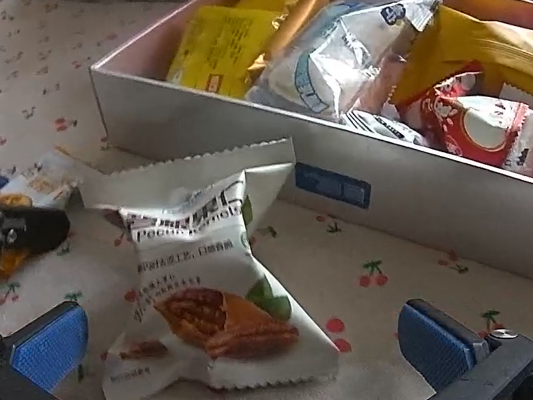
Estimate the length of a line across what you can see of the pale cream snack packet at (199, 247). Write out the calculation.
Real size ≈ 7.8 cm
Edges: (185, 159), (223, 388)
Size in pixels = √((223 − 185)² + (388 − 159)²) = 232 px
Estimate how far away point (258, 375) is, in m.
0.147
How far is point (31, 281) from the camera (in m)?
0.196
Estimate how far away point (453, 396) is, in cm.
6.8
